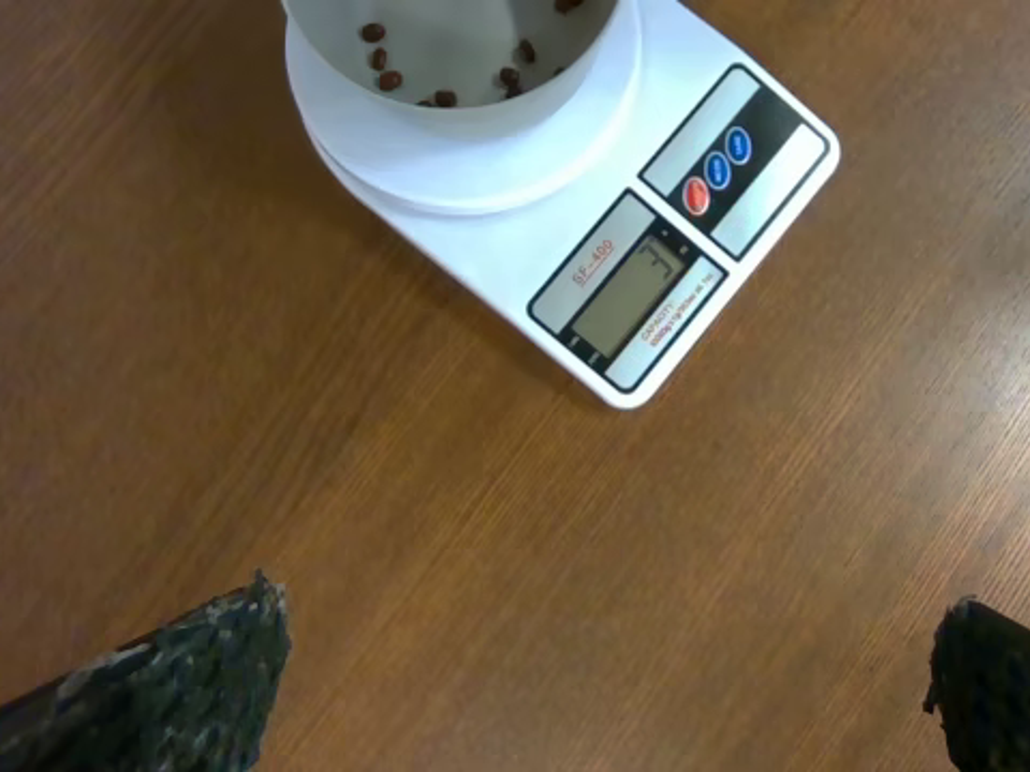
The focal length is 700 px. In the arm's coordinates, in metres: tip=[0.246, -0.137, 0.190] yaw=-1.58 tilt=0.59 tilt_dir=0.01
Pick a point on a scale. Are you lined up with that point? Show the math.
Scale: pixel (604, 215)
Spot straight below the gripper: (622, 533)
Gap right in the image: about -0.008 m
Gap up in the image: about 0.130 m
Image right, in the arm's axes = (cos(yaw), sin(yaw)) = (cos(-1.58), sin(-1.58)) = (-0.009, -1.000)
Image up, in the arm's axes = (-sin(yaw), cos(yaw)) = (1.000, -0.009)
Move = gap right * image right + gap up * image up = -0.008 * (-0.009, -1.000) + 0.130 * (1.000, -0.009) = (0.130, 0.007) m
Goal = tip + move = (0.246, -0.137) + (0.130, 0.007) = (0.376, -0.130) m
Distance to move = sqrt(0.130^2 + 0.007^2) = 0.130 m
Lined up (within 0.02 m)? 0.130 >= 0.02, so no
